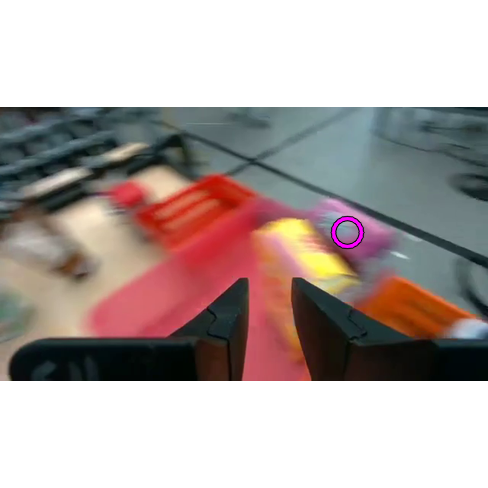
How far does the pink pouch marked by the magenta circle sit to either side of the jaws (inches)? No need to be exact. 3 in to the right
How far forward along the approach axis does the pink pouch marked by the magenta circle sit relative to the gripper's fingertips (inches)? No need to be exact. 3 in
